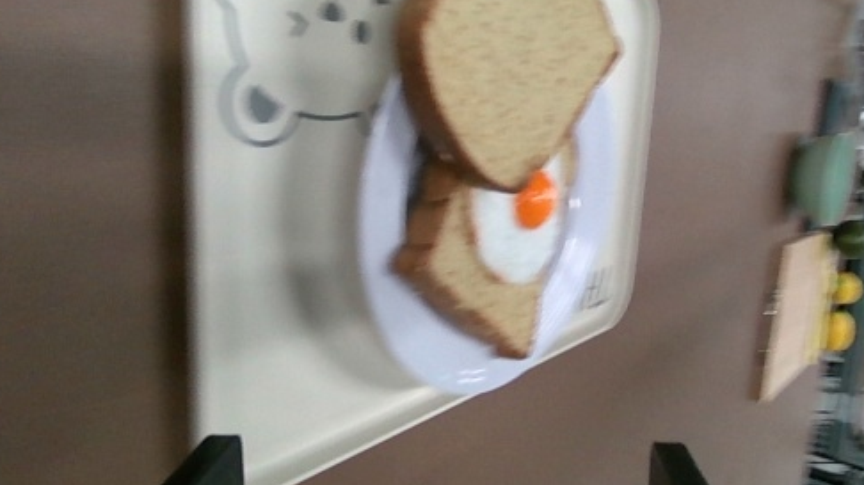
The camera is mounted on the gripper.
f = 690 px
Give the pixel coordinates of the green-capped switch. not in frame
Give the pixel coordinates of a cream bear tray. 274,315
Are the gripper fingertips closer than 0.3 m to the pale plate @ 450,359? yes
